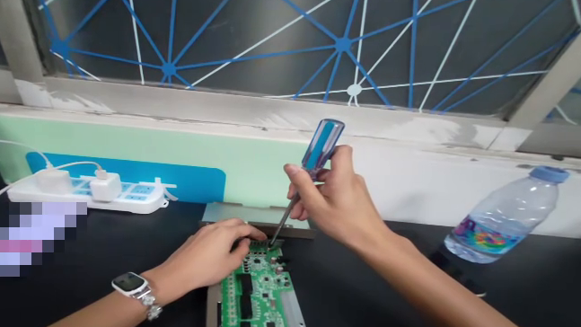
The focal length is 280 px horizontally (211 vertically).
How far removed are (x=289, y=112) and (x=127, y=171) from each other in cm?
31.6

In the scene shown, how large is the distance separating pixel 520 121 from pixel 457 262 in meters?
0.330

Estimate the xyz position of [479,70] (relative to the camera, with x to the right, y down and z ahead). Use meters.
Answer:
(0.283, -0.186, 0.515)

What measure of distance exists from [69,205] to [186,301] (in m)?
0.278

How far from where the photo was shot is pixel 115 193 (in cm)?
40.7

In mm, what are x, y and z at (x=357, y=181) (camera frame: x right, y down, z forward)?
(61, 25, 287)

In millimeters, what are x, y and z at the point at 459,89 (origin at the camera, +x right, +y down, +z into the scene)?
(264, -153, 529)

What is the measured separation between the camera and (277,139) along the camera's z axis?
1.593 feet

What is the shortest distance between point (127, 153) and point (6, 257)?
245mm

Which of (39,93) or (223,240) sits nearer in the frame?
(223,240)

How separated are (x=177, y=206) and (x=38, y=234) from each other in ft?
0.677

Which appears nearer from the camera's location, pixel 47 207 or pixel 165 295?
pixel 165 295

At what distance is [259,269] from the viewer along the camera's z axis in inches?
13.59

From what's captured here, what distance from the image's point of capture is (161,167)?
458 millimetres

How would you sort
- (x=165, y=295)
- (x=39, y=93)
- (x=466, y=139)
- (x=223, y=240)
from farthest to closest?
1. (x=466, y=139)
2. (x=39, y=93)
3. (x=223, y=240)
4. (x=165, y=295)

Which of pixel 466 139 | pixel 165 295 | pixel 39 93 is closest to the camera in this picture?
pixel 165 295

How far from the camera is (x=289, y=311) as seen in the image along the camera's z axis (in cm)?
29.6

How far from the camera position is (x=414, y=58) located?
0.490 metres

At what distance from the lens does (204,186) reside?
0.491 metres

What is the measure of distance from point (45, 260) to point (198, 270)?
27.1 centimetres

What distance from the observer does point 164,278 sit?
0.244 meters

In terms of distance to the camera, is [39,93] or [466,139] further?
[466,139]

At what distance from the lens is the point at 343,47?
1.518 ft
